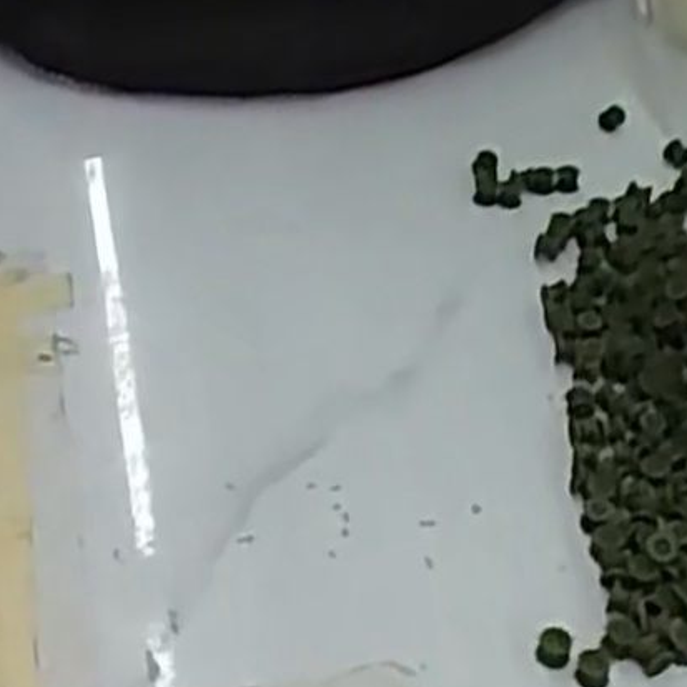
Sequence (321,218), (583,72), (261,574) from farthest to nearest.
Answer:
(583,72), (321,218), (261,574)

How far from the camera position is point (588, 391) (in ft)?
1.190

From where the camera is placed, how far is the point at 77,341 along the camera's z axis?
14.99 inches

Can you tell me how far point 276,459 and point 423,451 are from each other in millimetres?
38

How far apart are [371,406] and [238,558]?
0.064m

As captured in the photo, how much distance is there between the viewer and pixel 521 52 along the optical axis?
0.494 meters

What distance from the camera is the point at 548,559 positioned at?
32.5cm

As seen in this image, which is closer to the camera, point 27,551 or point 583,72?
point 27,551

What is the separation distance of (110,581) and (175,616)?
0.065ft

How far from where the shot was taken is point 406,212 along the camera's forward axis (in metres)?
0.427

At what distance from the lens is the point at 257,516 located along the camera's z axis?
33.6 cm

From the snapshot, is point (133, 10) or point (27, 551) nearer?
point (27, 551)

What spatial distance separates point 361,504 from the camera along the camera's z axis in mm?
342

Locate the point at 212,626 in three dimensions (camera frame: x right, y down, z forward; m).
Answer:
(-0.031, 0.067, 0.312)

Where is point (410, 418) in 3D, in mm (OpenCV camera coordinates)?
(18, 20, 365)

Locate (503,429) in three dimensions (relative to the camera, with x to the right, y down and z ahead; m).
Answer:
(0.041, 0.023, 0.355)

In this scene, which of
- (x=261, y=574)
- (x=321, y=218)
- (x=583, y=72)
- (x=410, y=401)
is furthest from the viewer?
(x=583, y=72)

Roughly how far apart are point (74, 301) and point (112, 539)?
0.305ft

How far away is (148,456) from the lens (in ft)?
1.150

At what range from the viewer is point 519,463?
346mm

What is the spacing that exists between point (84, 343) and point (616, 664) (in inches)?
6.73

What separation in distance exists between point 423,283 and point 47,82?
172 millimetres

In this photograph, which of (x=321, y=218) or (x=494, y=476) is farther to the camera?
(x=321, y=218)
